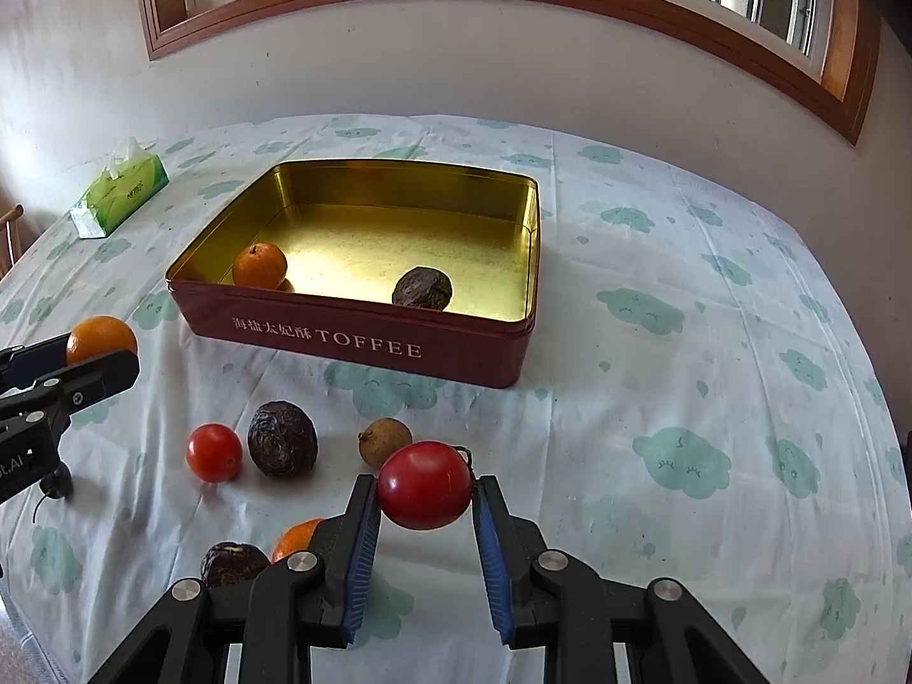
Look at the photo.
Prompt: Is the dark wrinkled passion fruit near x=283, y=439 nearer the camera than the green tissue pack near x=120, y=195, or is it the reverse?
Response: The dark wrinkled passion fruit.

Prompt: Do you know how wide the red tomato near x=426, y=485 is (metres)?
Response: About 0.028 m.

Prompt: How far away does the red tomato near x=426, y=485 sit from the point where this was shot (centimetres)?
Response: About 10.6 cm.

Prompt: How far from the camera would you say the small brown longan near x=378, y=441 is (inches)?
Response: About 7.1 in.

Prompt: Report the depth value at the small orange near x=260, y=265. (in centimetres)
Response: About 24.5 cm.

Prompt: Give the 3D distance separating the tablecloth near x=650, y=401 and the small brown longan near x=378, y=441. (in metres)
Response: About 0.165 m.

